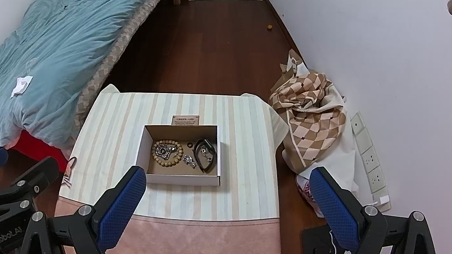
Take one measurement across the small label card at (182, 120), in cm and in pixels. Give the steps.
Actual span ≈ 7.6 cm
Edges: (171, 120), (198, 120)
Span in pixels = 198 - 171 = 27 px
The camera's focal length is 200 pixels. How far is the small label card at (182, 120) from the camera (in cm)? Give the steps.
Depth = focal length · actual span / span in pixels = 200 · 7.6 / 27 = 56.3 cm
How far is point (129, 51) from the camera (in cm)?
150.2
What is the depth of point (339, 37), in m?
0.831
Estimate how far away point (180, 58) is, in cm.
143.5
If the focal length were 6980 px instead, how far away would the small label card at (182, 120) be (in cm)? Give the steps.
Depth = focal length · actual span / span in pixels = 6980 · 7.6 / 27 = 1964.7 cm
